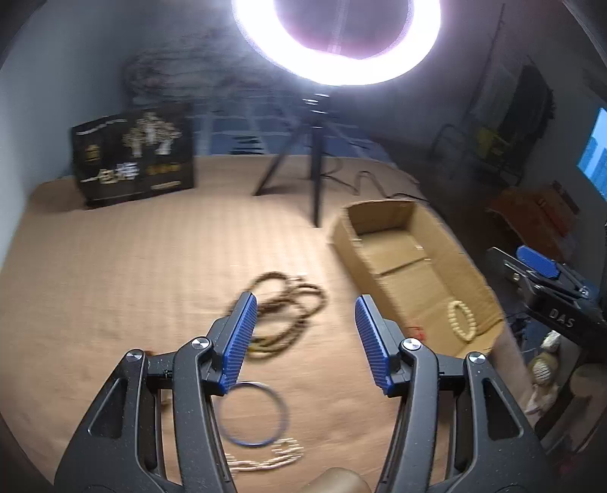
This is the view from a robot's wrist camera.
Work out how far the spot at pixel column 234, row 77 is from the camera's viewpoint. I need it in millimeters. 771
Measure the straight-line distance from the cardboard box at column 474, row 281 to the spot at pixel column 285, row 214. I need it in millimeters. 314
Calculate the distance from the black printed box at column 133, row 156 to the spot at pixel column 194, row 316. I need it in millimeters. 268
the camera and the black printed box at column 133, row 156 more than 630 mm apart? No.
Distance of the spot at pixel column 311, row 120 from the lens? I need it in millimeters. 296
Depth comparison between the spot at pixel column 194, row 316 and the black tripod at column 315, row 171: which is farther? black tripod at column 315, row 171
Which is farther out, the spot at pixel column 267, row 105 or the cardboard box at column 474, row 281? spot at pixel column 267, row 105
